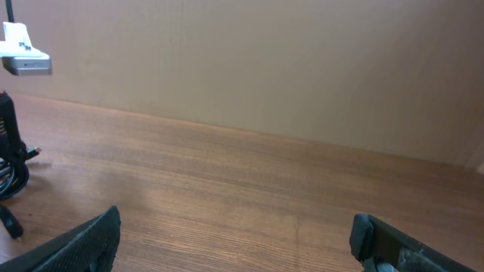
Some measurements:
Using the gripper's own axes, the move from the fingertips to the black plug located at (x=12, y=226) is 25.5 cm to the left, 13.5 cm down and 13.2 cm forward.
